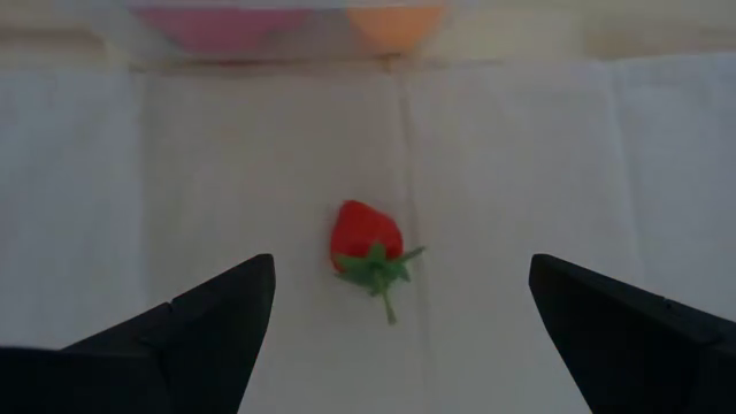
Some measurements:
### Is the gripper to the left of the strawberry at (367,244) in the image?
no

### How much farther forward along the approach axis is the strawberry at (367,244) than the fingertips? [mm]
40

